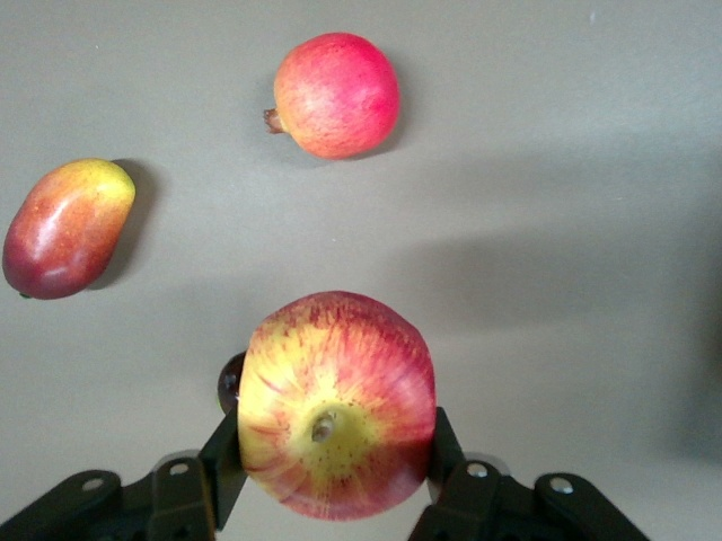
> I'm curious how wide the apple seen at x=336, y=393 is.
2.4 in
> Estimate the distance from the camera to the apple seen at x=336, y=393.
5.0 in
